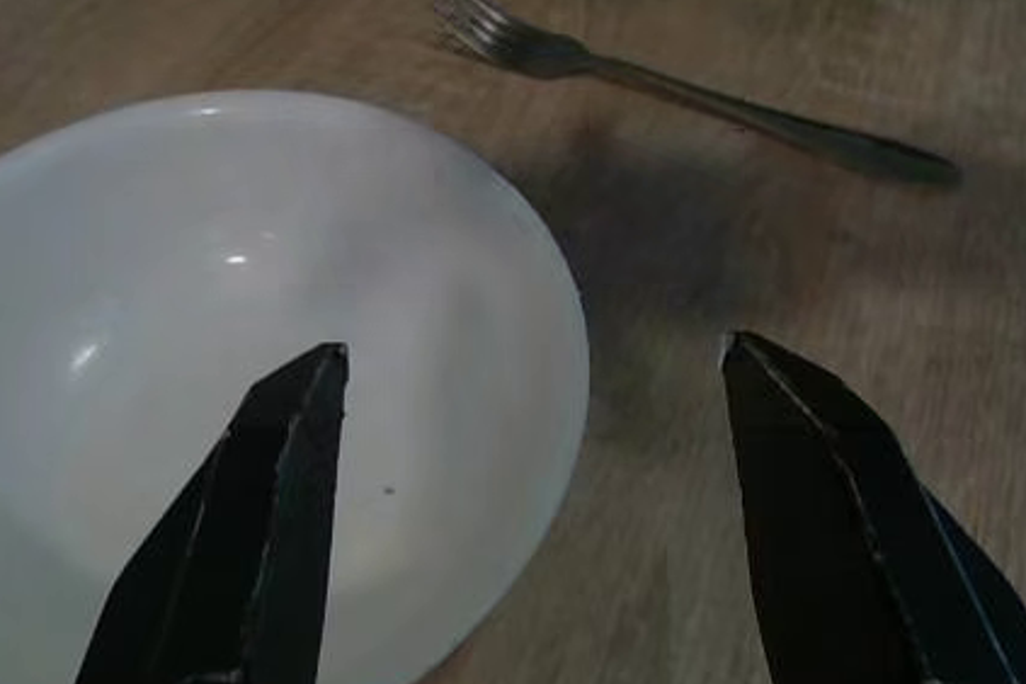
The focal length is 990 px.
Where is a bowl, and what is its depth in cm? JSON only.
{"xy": [6, 396], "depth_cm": 21.2}
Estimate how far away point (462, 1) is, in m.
0.341
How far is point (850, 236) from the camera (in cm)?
26.5
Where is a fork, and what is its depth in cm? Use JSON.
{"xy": [486, 32], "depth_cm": 32.6}
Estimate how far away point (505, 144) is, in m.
0.292
